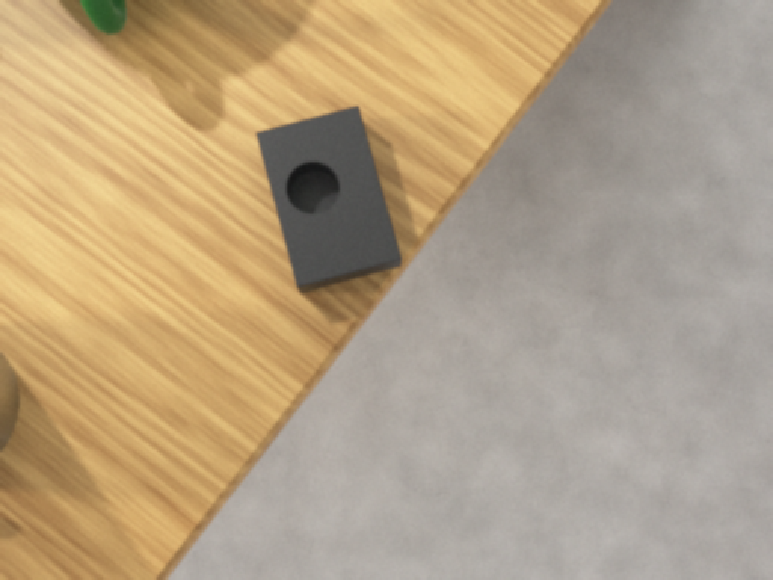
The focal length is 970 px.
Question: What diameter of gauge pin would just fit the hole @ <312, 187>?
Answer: 2 cm

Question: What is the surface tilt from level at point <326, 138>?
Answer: 0 degrees

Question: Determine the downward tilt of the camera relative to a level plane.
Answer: 83 degrees

